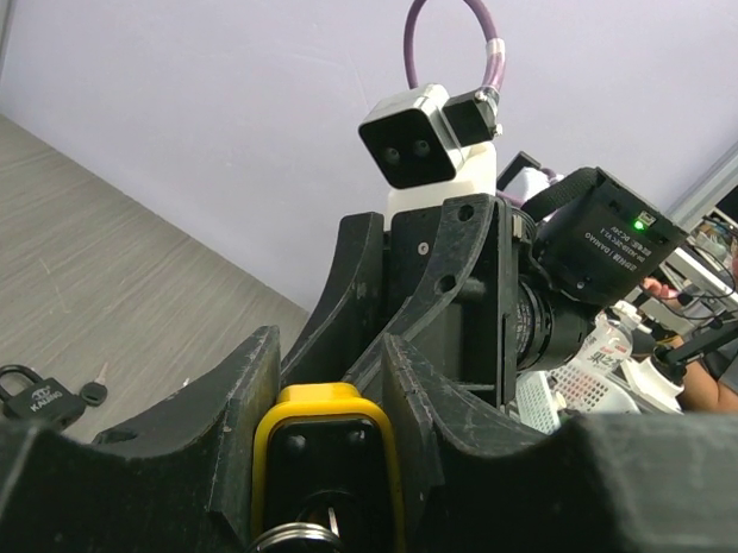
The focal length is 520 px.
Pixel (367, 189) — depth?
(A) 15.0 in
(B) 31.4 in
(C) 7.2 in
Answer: (B) 31.4 in
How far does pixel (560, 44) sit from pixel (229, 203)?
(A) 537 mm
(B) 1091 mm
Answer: (A) 537 mm
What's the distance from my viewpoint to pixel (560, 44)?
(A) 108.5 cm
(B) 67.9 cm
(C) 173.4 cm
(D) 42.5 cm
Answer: (B) 67.9 cm
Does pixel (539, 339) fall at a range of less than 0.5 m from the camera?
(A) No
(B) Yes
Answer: (B) Yes
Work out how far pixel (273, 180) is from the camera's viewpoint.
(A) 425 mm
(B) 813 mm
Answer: (B) 813 mm
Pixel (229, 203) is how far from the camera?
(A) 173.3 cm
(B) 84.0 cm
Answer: (B) 84.0 cm
